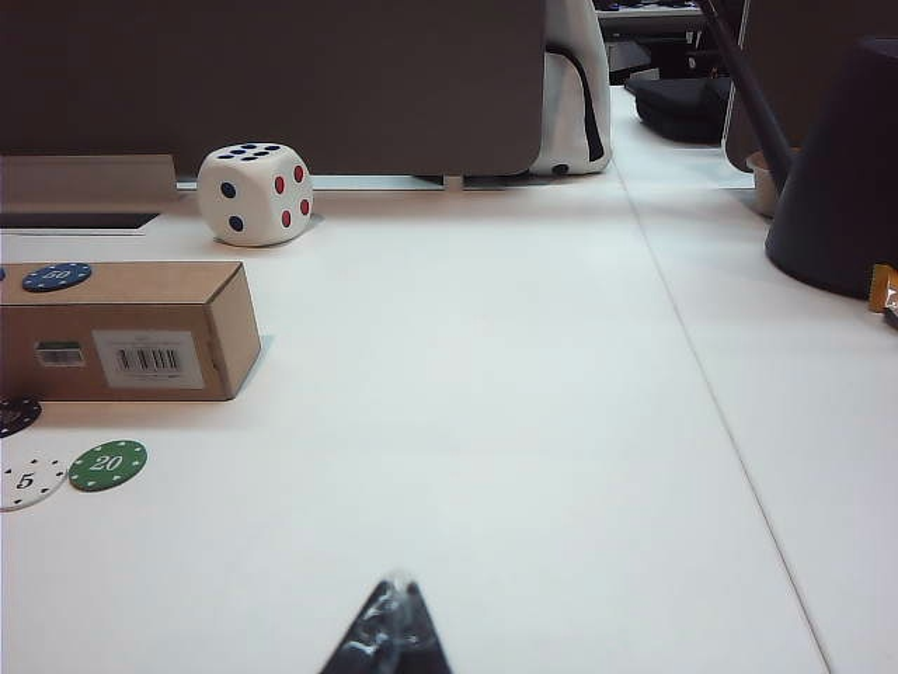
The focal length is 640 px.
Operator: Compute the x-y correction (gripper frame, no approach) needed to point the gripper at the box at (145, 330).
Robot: left: 179 mm, down: 112 mm
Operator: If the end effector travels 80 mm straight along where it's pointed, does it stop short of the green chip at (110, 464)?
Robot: yes
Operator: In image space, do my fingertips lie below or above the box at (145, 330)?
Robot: below
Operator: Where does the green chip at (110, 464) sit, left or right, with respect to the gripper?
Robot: left
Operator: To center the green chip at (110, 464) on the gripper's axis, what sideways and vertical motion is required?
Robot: left: 183 mm, down: 159 mm
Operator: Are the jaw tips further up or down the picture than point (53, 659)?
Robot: up
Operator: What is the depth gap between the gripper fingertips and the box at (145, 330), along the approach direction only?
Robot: ~256 mm
